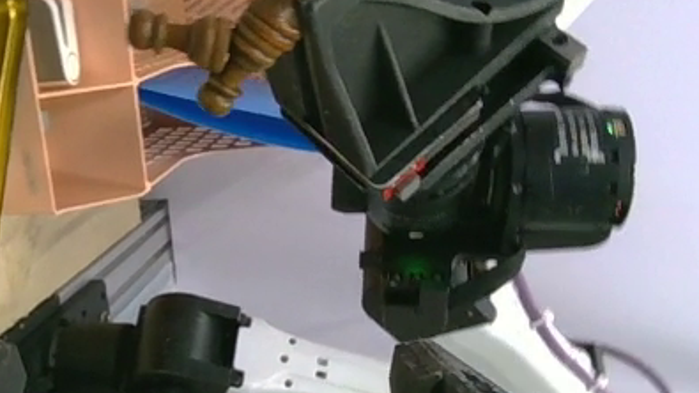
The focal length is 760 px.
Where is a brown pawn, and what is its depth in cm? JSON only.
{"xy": [268, 34], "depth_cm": 20.3}
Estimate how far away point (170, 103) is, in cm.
65.1
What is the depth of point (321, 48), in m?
0.212
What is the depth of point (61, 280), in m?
0.634
